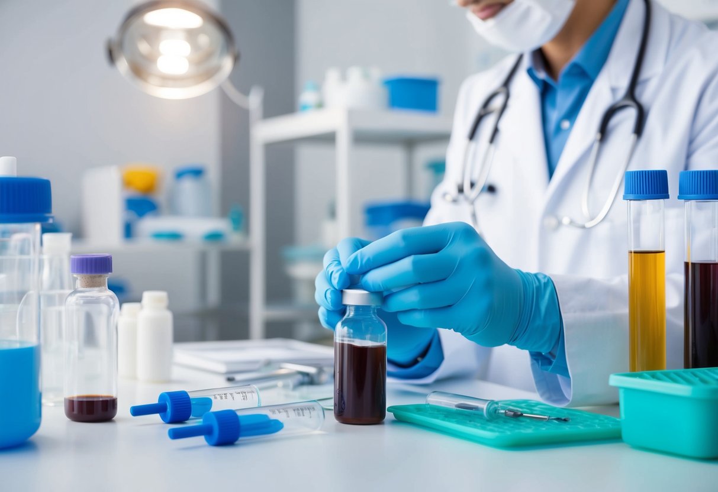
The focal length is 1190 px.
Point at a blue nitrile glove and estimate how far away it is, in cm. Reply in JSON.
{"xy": [460, 287], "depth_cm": 91.7}
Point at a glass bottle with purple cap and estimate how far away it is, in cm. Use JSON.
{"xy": [90, 341], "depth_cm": 91.4}
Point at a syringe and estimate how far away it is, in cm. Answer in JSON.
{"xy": [253, 424], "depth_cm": 83.9}
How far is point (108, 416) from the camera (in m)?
0.905
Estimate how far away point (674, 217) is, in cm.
113.2
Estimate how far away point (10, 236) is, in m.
0.803
